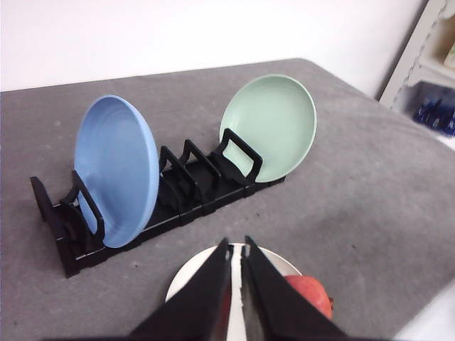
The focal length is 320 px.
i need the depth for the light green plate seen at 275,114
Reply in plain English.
About 0.612 m.
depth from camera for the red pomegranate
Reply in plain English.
The camera is 0.350 m from the red pomegranate.
